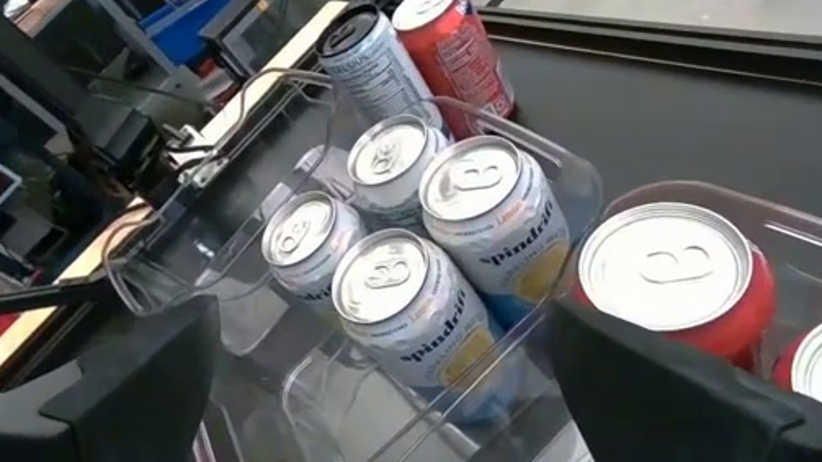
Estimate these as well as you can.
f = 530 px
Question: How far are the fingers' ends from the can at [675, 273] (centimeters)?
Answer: roughly 13.5 cm

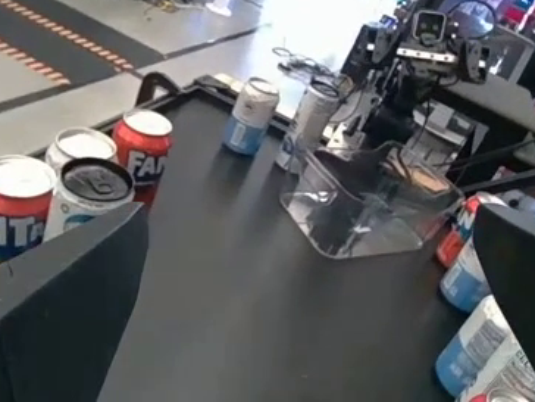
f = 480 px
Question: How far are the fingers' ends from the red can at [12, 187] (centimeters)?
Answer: roughly 33.4 cm

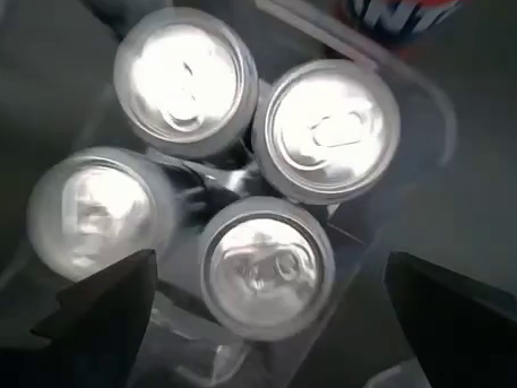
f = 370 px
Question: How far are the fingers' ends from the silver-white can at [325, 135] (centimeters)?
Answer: roughly 6.7 cm

